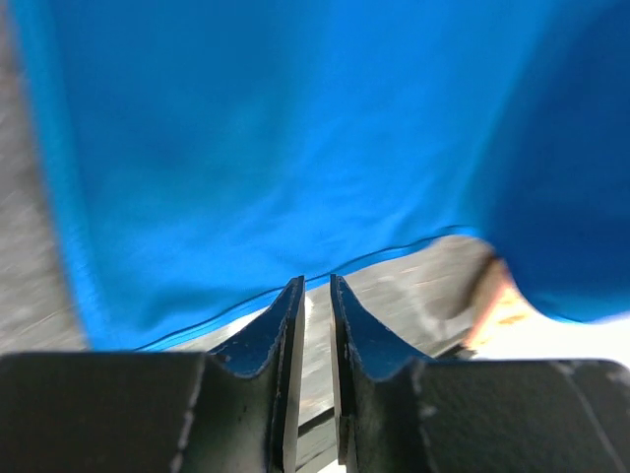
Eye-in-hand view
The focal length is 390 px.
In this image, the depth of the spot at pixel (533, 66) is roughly 25 centimetres.
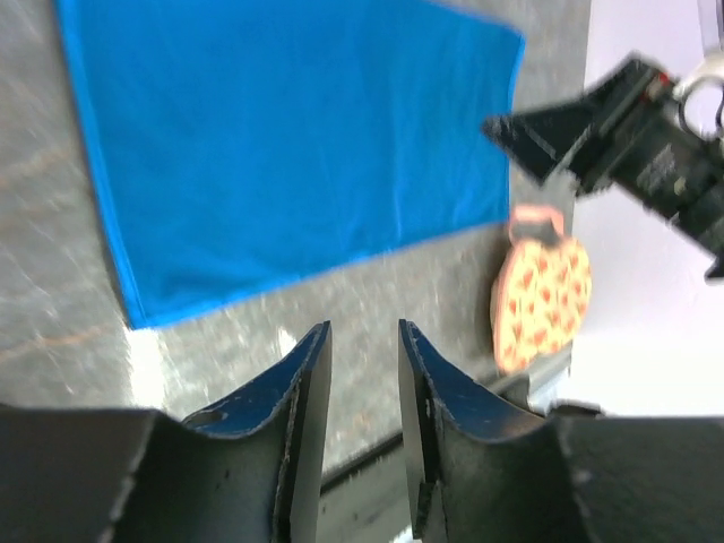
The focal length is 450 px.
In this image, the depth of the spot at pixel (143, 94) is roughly 26 centimetres.
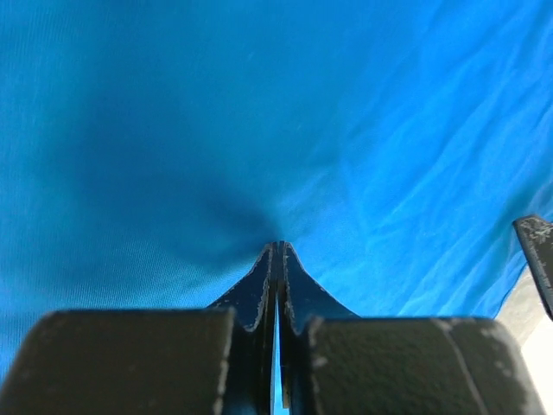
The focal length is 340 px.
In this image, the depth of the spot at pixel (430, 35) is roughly 15 centimetres.
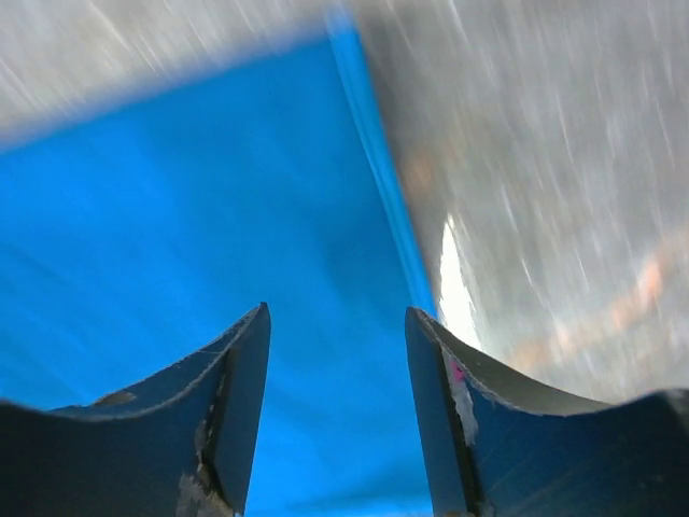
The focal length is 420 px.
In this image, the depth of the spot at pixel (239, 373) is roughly 10 centimetres.
